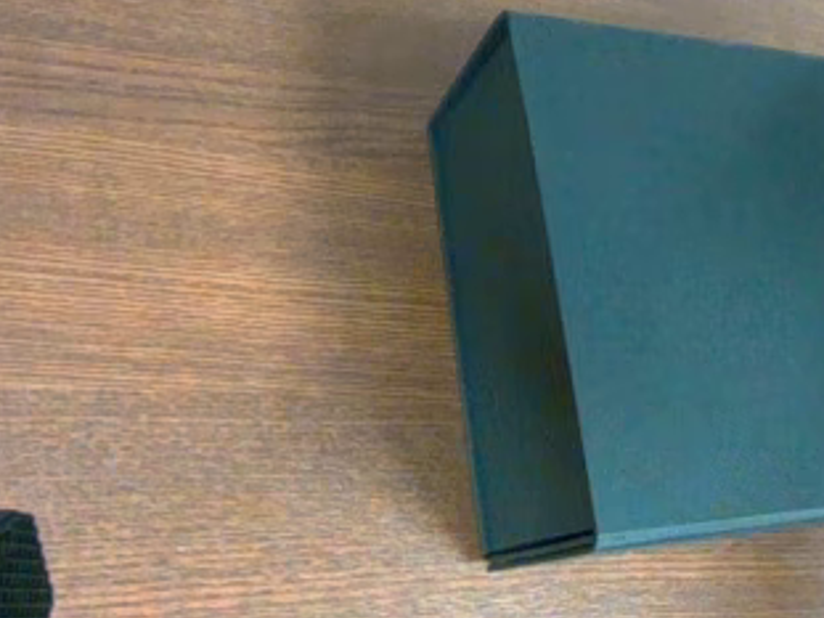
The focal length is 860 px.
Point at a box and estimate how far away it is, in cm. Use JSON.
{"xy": [740, 370], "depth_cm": 28.1}
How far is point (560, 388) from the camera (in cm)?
26.3
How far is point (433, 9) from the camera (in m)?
0.40
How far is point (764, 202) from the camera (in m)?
0.31
